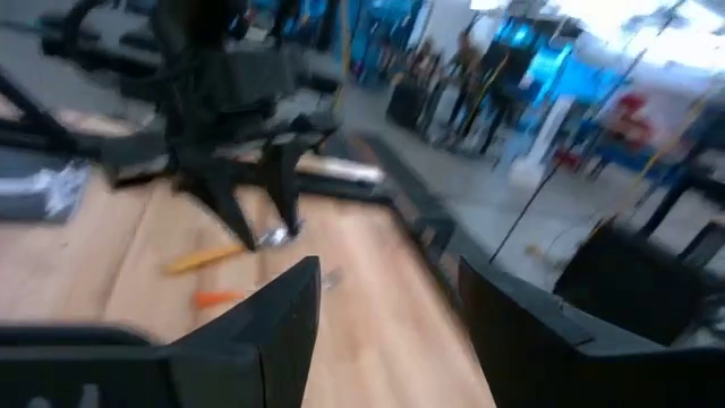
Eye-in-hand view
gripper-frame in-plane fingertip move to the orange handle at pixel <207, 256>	184 millimetres to the left, 144 millimetres down.
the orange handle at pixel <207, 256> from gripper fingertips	361 millimetres.
